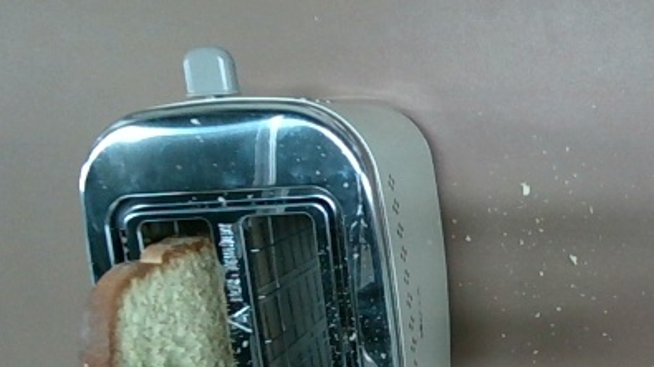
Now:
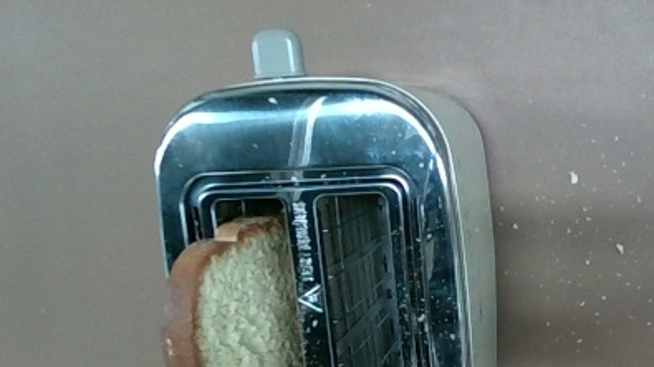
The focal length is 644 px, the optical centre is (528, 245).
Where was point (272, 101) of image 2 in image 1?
[195, 122]
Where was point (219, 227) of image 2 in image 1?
[146, 248]
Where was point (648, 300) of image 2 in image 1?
[603, 310]
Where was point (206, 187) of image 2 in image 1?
[131, 209]
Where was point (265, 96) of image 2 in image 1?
[188, 118]
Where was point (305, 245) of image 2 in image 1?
[232, 266]
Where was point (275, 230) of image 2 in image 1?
[206, 250]
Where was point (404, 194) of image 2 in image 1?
[331, 213]
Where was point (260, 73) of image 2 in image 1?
[193, 92]
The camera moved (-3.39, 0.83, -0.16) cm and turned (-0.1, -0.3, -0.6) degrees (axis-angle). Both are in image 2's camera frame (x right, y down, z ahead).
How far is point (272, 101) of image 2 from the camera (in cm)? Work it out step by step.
Same point in image 1: (195, 122)
Lens distortion: small
Without the rotation = (195, 122) rotated by (0.1, 0.3, 0.6) degrees = (200, 118)
Parallax in x = 200 - 272 = -72 px
Pixels from centre = 200 - 528 = -328 px
Depth = (focal length · move right - pixels from centre · move ahead) / parallax = (644 · (-3.39) - (-328) · (-0.16)) / (-72) = (-2183.16 - 52.48) / (-72) = -2235.64 / (-72) = 31.1 cm
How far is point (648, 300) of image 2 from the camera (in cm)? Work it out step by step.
Same point in image 1: (603, 310)
Lens distortion: small
Without the rotation = (603, 310) rotated by (0.1, 0.3, 0.6) degrees = (606, 310)
Parallax in x = 606 - 648 = -42 px
Pixels from centre = 606 - 528 = 78 px
Depth = (focal length · move right - pixels from centre · move ahead) / parallax = (644 · (-3.39) - 78 · (-0.16)) / (-42) = (-2183.16 - (-12.48)) / (-42) = -2170.68 / (-42) = 51.7 cm
